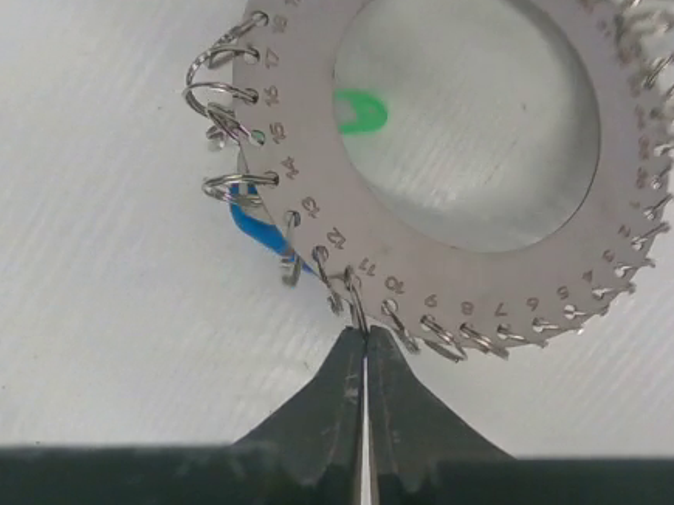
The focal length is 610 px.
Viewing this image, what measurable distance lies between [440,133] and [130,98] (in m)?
0.106

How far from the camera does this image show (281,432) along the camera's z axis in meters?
0.084

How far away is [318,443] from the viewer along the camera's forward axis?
0.261 ft

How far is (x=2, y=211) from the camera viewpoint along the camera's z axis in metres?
0.216

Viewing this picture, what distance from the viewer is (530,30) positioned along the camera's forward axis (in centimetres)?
20.4

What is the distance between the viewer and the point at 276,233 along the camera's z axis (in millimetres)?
189

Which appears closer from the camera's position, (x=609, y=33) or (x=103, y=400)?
(x=609, y=33)

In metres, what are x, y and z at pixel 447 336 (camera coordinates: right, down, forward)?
(0.033, 0.025, 0.180)

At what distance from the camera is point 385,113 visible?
0.687 feet

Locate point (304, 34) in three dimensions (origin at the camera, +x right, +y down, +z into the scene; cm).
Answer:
(-0.9, -6.5, 18.3)

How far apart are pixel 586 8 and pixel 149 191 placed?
0.525 feet

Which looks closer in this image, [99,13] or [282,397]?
[99,13]

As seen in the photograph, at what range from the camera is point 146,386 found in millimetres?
228

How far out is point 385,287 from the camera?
17.8 cm

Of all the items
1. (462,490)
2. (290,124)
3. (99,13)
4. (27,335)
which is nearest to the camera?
(462,490)

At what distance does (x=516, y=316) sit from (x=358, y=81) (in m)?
0.095

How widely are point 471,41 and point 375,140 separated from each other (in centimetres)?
4.7

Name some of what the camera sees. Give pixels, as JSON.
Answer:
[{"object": "keyring", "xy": [296, 144]}]
